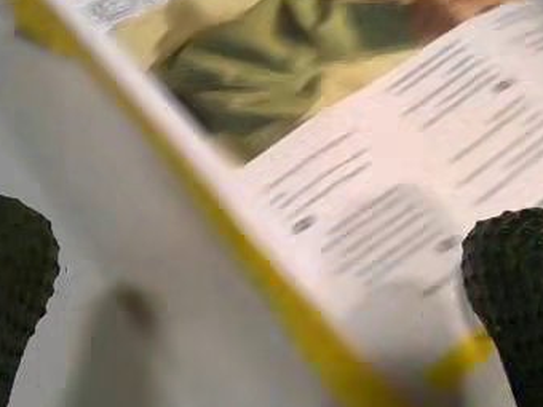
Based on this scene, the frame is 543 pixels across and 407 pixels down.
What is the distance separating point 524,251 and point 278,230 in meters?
0.048

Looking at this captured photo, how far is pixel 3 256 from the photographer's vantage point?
81 millimetres

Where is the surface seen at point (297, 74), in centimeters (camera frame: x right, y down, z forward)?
(0.5, -2.8, 14.0)

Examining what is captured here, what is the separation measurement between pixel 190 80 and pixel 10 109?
5.8 centimetres

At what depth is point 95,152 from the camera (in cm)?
15.9

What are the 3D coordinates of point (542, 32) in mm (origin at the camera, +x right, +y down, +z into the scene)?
(64, -41, 157)

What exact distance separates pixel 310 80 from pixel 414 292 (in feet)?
0.163

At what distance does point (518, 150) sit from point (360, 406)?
63 millimetres

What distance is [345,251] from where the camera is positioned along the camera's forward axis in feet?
0.410

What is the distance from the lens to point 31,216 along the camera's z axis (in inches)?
3.72

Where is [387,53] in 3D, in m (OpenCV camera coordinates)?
(0.026, -0.034, 0.146)

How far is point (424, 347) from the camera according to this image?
0.386 feet

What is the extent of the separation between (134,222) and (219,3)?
0.054 metres

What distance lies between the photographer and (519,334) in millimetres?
93

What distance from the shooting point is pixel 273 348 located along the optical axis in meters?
0.137

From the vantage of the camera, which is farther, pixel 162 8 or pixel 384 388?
pixel 162 8

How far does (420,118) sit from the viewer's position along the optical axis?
14.0 centimetres

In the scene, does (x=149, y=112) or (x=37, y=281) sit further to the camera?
(x=149, y=112)

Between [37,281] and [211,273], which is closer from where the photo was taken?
[37,281]

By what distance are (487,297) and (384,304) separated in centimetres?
2.2

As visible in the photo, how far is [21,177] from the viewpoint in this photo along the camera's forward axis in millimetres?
150
